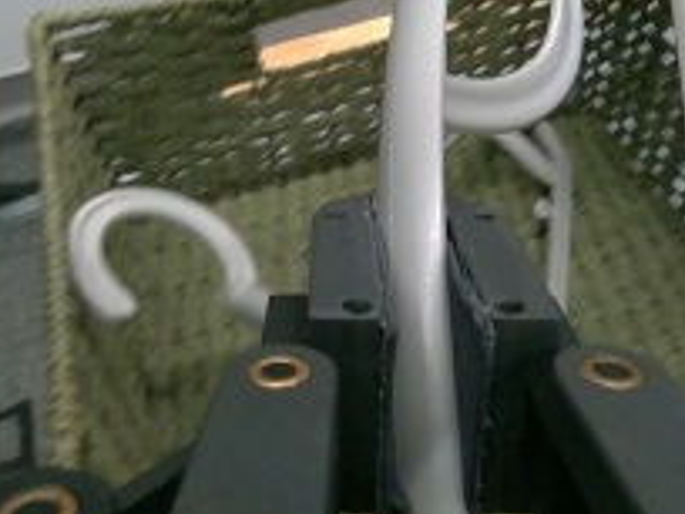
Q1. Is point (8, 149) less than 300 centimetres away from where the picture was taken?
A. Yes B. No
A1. A. Yes

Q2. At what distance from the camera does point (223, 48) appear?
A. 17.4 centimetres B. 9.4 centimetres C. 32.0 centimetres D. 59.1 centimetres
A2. C. 32.0 centimetres

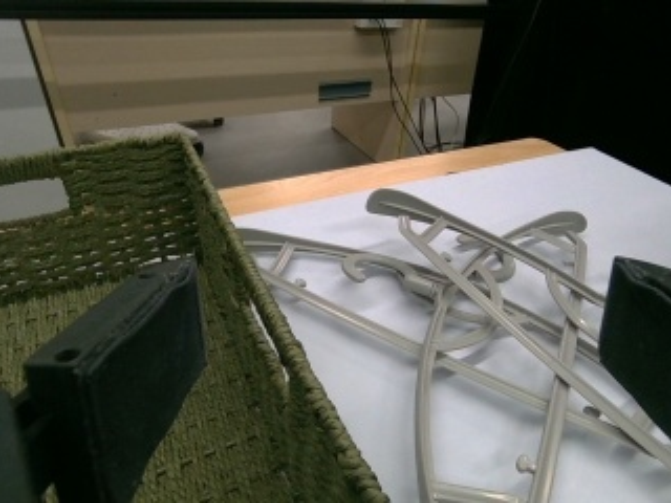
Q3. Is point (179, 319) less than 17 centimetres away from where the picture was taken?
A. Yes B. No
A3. A. Yes

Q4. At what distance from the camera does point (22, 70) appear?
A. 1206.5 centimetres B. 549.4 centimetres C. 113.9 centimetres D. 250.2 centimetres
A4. C. 113.9 centimetres

